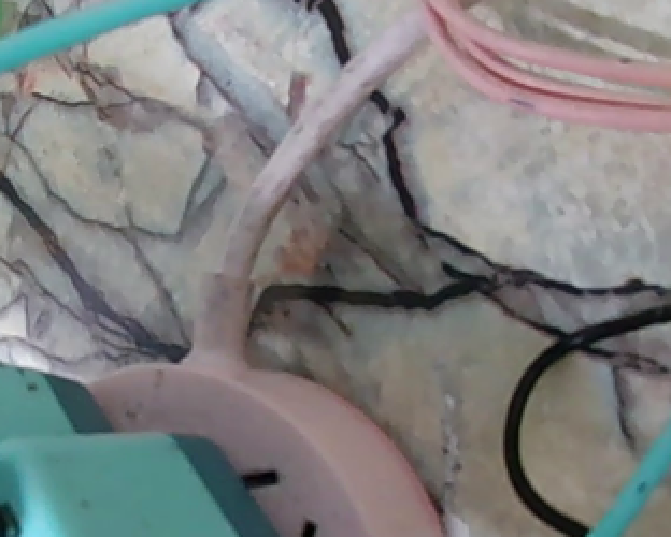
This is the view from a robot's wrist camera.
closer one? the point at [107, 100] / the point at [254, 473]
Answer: The point at [254, 473]
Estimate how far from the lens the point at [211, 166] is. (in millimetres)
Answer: 187mm
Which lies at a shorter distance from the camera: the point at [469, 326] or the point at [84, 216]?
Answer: The point at [469, 326]
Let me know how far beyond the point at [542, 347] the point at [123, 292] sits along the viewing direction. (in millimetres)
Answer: 59mm
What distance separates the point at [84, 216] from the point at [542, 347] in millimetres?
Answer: 131mm
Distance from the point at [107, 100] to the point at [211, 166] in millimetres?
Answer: 48mm
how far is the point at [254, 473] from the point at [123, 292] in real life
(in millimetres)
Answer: 85mm
